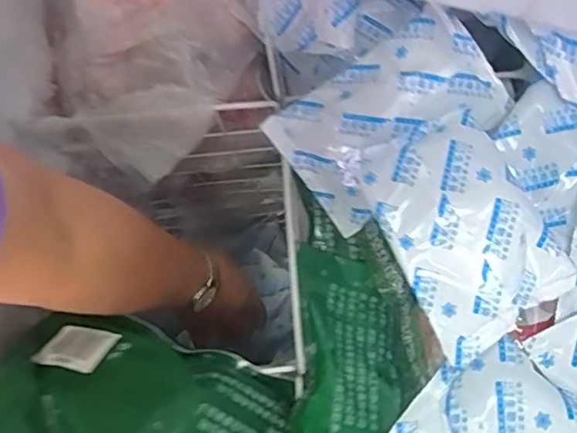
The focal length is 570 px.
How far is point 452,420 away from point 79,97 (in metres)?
0.36

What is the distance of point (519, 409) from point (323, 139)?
0.21 meters

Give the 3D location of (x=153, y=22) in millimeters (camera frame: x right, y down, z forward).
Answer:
(-101, -145, 434)

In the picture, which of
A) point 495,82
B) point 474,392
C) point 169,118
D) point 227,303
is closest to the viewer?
point 474,392

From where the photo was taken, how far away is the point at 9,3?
1.416 ft

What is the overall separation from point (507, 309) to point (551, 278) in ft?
0.11

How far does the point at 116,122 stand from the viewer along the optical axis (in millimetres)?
435

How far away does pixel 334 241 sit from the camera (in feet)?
1.43

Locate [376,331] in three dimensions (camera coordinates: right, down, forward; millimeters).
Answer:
(63, 83, 405)

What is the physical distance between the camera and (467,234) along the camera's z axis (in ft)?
1.13

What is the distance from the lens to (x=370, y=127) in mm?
392

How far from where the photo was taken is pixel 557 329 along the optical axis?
35.3cm

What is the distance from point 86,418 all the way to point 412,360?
0.677ft

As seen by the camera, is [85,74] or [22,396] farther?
[85,74]

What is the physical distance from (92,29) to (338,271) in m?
0.25

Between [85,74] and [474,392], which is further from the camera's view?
[85,74]

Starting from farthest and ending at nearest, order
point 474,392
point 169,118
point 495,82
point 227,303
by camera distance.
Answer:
point 227,303, point 169,118, point 495,82, point 474,392

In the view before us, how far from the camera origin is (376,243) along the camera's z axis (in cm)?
42.0

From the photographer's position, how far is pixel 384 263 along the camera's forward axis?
1.354 ft

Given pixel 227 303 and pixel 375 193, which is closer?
pixel 375 193

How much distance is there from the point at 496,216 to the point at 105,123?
289 mm

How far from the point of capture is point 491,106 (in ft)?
1.30

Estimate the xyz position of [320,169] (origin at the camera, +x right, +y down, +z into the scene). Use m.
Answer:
(0.023, -0.035, 0.417)
